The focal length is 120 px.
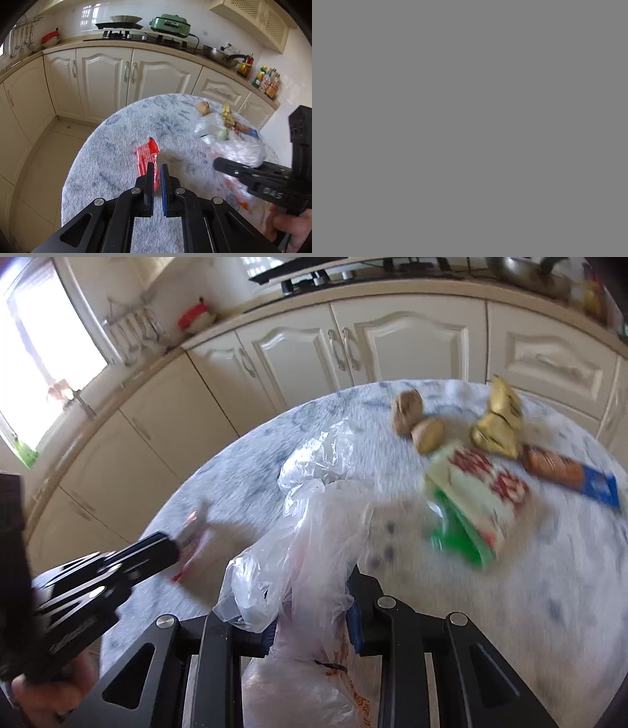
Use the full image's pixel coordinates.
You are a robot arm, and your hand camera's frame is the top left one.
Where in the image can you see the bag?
(240,147)

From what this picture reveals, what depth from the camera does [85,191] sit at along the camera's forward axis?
0.353ft

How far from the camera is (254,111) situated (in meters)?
0.69

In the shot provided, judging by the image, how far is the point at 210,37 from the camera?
0.77 m

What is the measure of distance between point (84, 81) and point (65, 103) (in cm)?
30.7

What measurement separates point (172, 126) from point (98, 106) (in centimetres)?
74.7

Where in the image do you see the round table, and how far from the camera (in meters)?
(121, 140), 0.166 meters

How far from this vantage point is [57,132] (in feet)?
2.88

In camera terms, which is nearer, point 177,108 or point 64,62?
point 177,108

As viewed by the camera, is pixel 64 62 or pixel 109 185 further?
pixel 64 62

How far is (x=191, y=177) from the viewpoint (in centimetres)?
14.6

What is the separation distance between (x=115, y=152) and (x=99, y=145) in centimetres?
2.5

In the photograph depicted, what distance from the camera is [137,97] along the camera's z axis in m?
0.72

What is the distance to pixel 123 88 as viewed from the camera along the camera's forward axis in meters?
0.68

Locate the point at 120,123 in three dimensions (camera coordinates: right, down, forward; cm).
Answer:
(-5.6, -2.0, 18.8)

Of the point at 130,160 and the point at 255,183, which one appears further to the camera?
the point at 130,160

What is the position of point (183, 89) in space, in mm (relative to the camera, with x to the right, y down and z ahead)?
(158, -268, 660)

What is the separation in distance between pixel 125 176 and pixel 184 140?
105mm

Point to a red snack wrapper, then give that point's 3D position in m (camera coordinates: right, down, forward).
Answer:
[147,155], at (-0.010, 0.023, 0.146)

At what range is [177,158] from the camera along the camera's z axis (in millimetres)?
164
